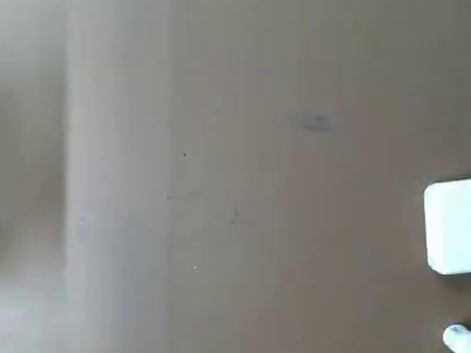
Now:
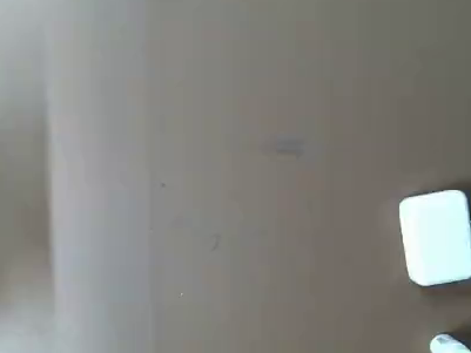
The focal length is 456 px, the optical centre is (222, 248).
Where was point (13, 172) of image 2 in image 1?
[29, 132]
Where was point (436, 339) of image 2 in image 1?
[450, 329]
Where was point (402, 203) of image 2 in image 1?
[428, 189]
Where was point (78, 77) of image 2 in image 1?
[102, 36]
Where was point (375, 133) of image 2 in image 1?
[406, 114]
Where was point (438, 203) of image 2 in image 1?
[466, 191]
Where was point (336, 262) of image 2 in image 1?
[356, 244]
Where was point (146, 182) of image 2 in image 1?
[166, 150]
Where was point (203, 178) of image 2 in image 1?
[226, 150]
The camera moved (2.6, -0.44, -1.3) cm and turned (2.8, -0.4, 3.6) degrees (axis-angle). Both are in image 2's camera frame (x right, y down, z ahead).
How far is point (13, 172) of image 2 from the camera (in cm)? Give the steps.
Same point in image 1: (29, 132)
Lens distortion: small
Without the rotation = (29, 132) rotated by (-2.8, 0.4, -3.6) degrees = (29, 168)
Parallax in x = 29 - 13 = 16 px
Pixels from centre = 29 - 222 = -193 px
Depth = (focal length * move right - pixels from centre * move ahead) / parallax = (456 * 2.6 - (-193) * (-1.3)) / 16 = (1185.6 - 250.9) / 16 = 934.7 / 16 = 58.4 cm
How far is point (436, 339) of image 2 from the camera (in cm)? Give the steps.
Same point in image 1: (450, 329)
Lens distortion: small
Without the rotation = (450, 329) rotated by (-2.8, 0.4, -3.6) degrees = (462, 338)
Parallax in x = 462 - 436 = 26 px
Pixels from centre = 462 - 222 = 240 px
Depth = (focal length * move right - pixels from centre * move ahead) / parallax = (456 * 2.6 - 240 * (-1.3)) / 26 = (1185.6 - (-312)) / 26 = 1497.6 / 26 = 57.6 cm
